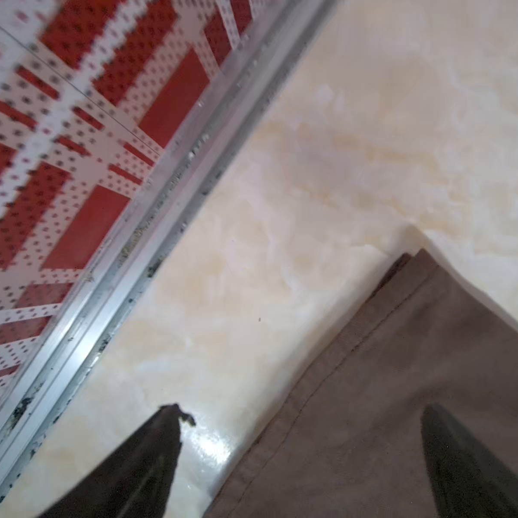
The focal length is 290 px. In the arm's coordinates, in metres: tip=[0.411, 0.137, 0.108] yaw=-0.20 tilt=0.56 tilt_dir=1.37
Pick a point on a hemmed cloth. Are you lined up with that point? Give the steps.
Hemmed cloth: at (464, 381)
Spot straight below the gripper: (299, 352)
Gap right in the image ≈ 0.107 m
Gap up in the image ≈ -0.017 m
Image right, in the arm's axes = (cos(yaw), sin(yaw)) = (cos(-0.20), sin(-0.20)) = (0.980, -0.199)
Image up, in the arm's axes = (-sin(yaw), cos(yaw)) = (0.199, 0.980)
Move = gap right × image right + gap up × image up = 0.107 × (0.980, -0.199) + (-0.017) × (0.199, 0.980) = (0.101, -0.038) m
Target = tip + move = (0.411, 0.137) + (0.101, -0.038) = (0.512, 0.099) m
Length of the move = √(0.101² + (-0.038)²) = 0.108 m
Lined up (within 0.02 m)? 0.108 ≥ 0.02, so no
